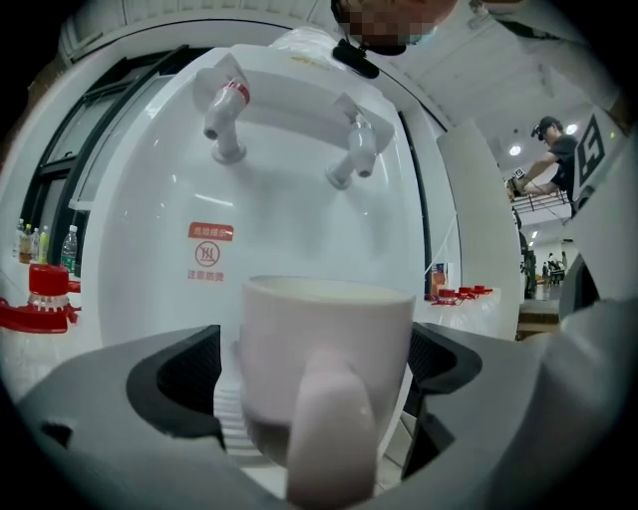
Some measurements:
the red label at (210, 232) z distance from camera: 9.4 centimeters
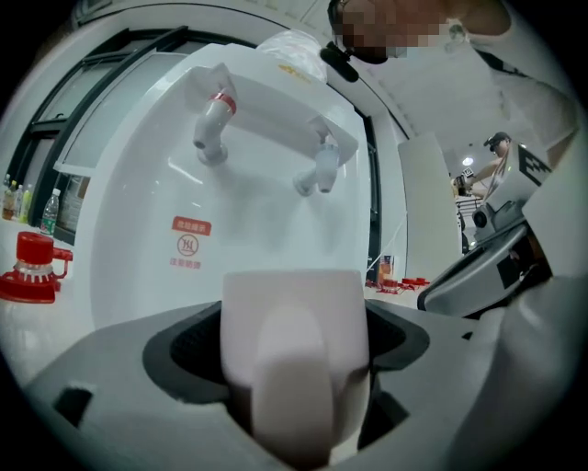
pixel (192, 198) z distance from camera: 10.3 centimeters
